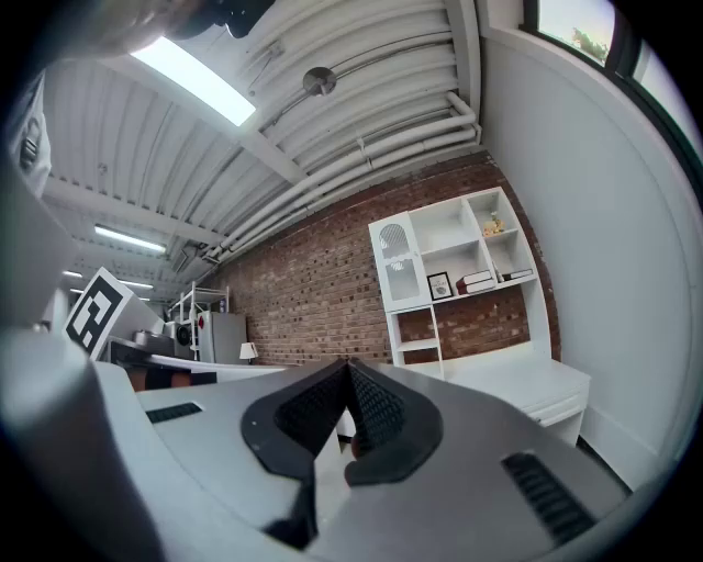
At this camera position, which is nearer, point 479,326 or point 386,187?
point 479,326

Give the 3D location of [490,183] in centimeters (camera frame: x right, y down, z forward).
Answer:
(122.8, -84.8, 108.8)

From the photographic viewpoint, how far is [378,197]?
5.115 feet

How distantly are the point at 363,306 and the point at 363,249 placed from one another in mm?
533

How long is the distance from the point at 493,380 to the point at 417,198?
1.510 meters

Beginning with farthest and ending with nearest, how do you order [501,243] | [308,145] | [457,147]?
1. [308,145]
2. [457,147]
3. [501,243]

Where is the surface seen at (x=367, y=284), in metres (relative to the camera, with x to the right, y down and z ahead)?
(0.145, 0.045, 1.477)

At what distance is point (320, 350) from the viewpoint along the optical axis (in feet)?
5.244

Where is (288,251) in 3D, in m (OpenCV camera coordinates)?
(-0.783, -0.348, 1.983)

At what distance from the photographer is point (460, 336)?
1.087m

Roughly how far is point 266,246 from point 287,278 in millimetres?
702

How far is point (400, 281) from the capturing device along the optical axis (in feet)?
3.412

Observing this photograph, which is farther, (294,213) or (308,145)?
(294,213)

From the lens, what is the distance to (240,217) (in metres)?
2.152

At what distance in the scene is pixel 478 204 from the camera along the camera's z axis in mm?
970

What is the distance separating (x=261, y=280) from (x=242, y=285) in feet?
1.797

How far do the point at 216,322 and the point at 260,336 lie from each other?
0.607 metres

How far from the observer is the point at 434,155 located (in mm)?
1202

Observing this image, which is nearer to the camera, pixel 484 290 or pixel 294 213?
pixel 484 290

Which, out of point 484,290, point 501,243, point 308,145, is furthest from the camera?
point 308,145

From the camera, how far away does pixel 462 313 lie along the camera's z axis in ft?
3.626

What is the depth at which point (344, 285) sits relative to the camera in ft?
5.177

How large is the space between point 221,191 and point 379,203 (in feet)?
6.329
